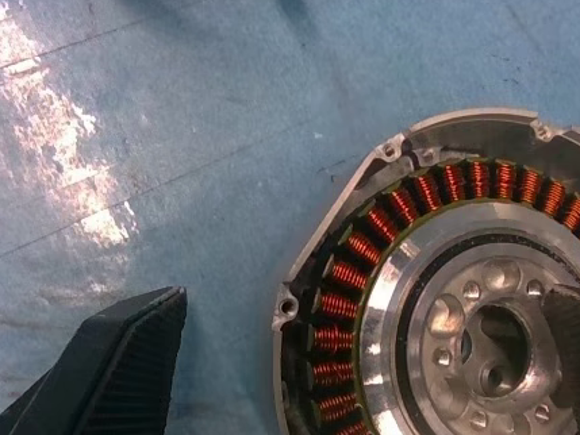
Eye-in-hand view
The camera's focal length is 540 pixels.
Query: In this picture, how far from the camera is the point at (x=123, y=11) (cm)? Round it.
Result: Seen from the camera, the point at (x=123, y=11) lies at a depth of 12 cm.
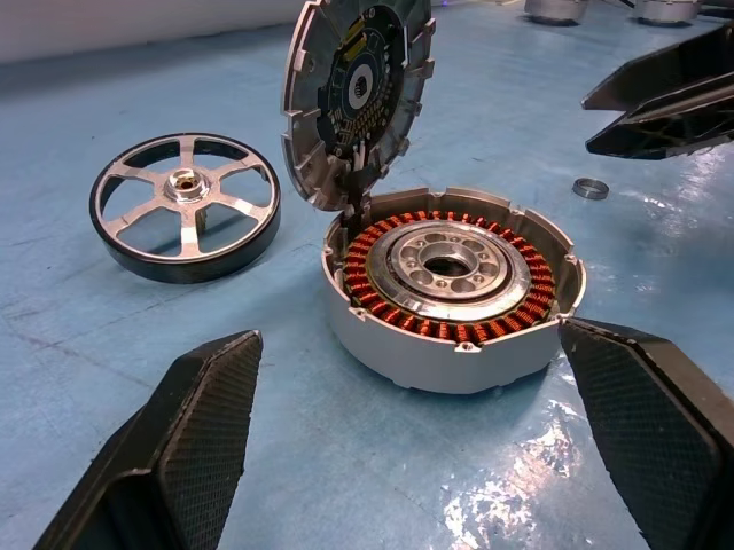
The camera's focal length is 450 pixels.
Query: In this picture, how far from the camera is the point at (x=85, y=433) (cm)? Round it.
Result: Seen from the camera, the point at (x=85, y=433) lies at a depth of 14 cm.
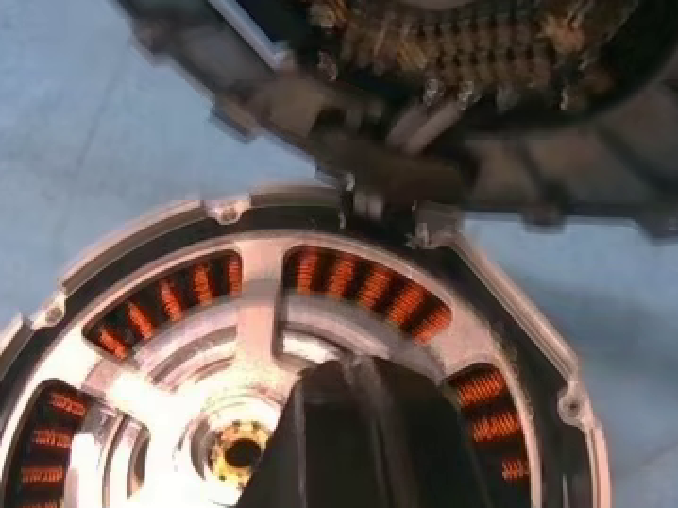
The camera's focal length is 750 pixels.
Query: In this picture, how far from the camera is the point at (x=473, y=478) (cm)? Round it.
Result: Seen from the camera, the point at (x=473, y=478) lies at a depth of 7 cm.
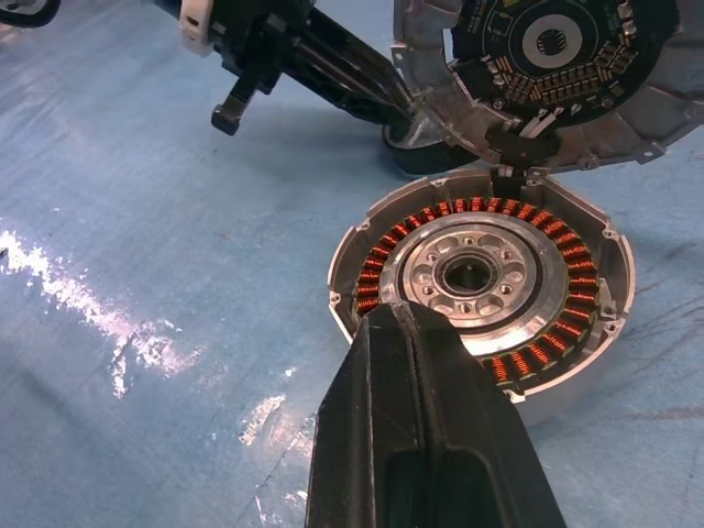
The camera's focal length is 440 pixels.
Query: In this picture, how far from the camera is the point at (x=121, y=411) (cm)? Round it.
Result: Seen from the camera, the point at (x=121, y=411) lies at a depth of 19 cm.
